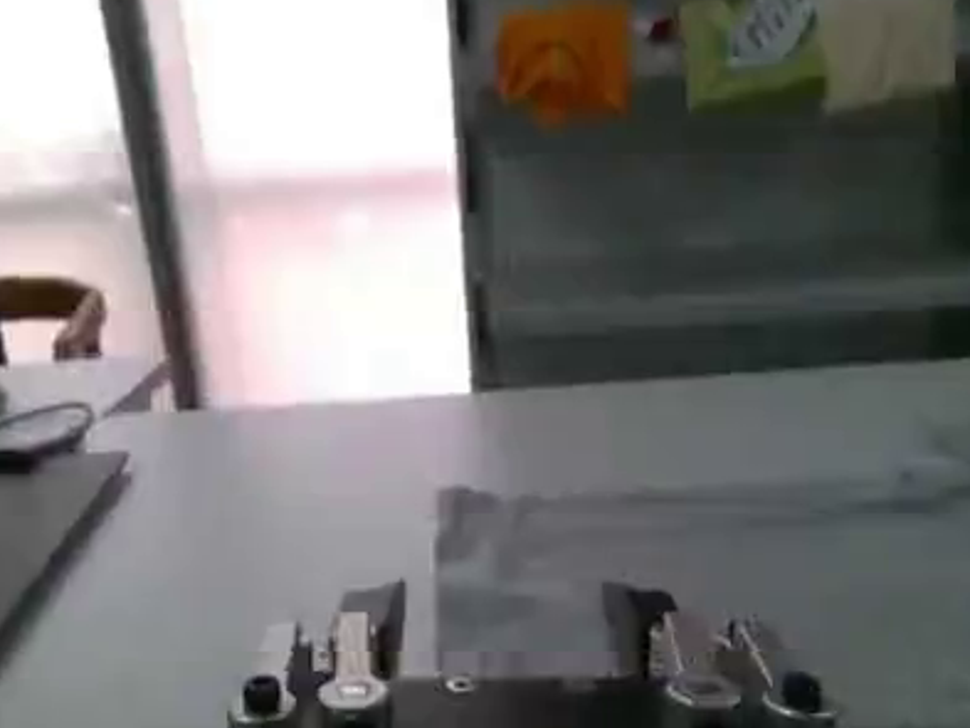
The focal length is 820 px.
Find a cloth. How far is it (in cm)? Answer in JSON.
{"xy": [561, 43], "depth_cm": 111.8}
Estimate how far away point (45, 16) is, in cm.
170.0
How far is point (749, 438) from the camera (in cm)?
58.9
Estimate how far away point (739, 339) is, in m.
1.615
